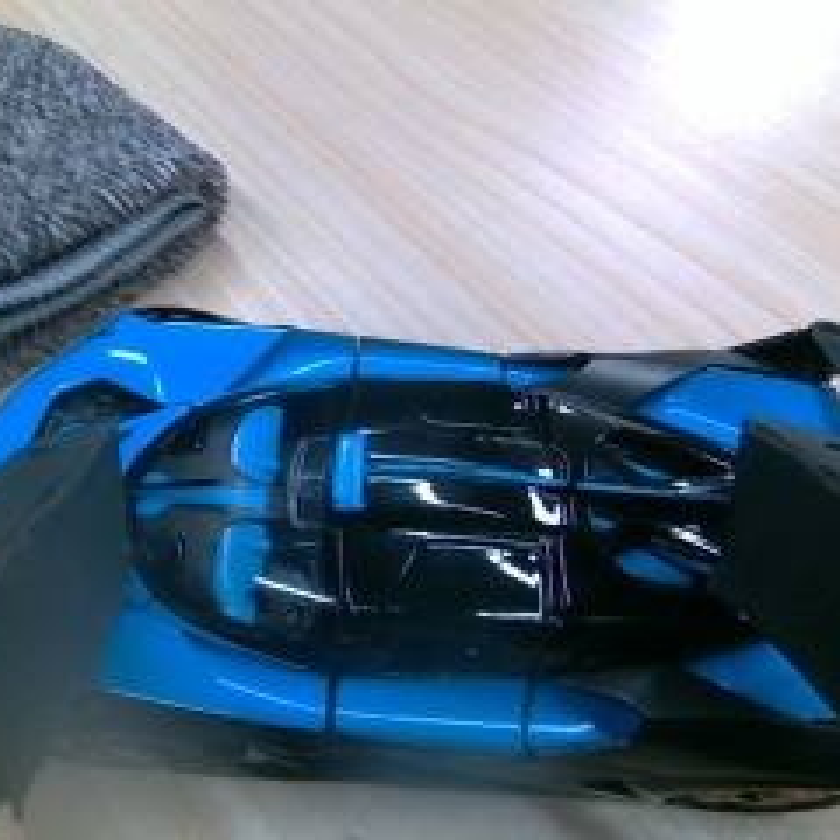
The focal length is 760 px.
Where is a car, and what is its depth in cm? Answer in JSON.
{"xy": [425, 516], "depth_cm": 9.7}
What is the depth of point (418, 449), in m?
0.102
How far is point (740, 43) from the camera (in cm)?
23.3
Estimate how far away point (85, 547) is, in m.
0.079
